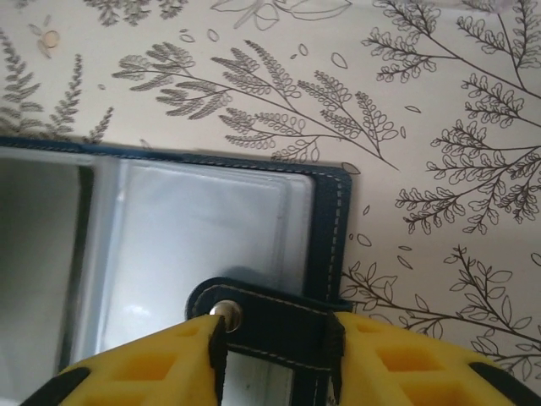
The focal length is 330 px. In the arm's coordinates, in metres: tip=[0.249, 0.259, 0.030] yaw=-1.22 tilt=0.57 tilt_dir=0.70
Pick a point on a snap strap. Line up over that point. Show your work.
Snap strap: at (270, 317)
Spot straight below the gripper: (279, 325)
Gap right in the image ≈ -0.002 m
Gap up in the image ≈ 0.003 m
Image right, in the arm's axes = (cos(yaw), sin(yaw)) = (cos(-1.22), sin(-1.22)) = (0.344, -0.939)
Image up, in the arm's axes = (-sin(yaw), cos(yaw)) = (0.939, 0.344)
Move = gap right × image right + gap up × image up = -0.002 × (0.344, -0.939) + 0.003 × (0.939, 0.344) = (0.002, 0.003) m
Goal = tip + move = (0.249, 0.259) + (0.002, 0.003) = (0.251, 0.262) m
Distance to move = √(0.002² + 0.003²) = 0.004 m
Lined up before the move (within 0.02 m)? 0.004 < 0.02, so yes
